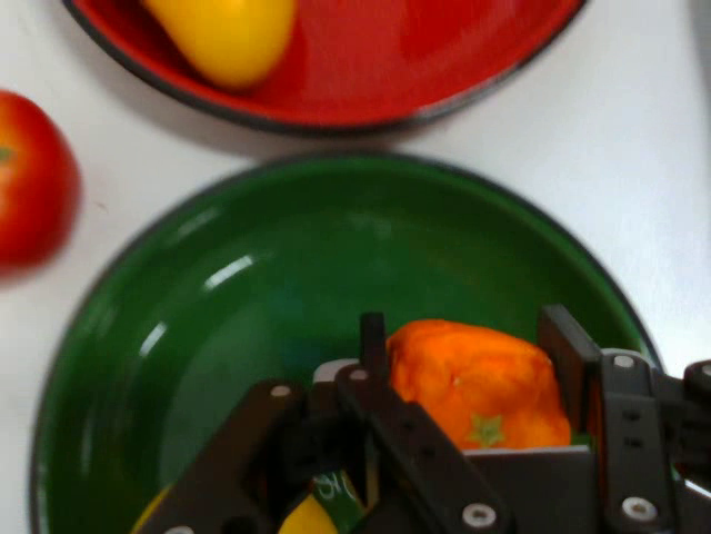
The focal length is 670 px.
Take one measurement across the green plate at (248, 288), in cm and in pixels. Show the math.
True span ≈ 18.4 cm
Edge pixels: (43, 399), (562, 229)
Apparent span = √((562 − 43)² + (399 − 229)²) = 546 px
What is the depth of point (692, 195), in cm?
26.9
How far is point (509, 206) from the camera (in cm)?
23.5
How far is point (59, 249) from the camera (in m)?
0.26
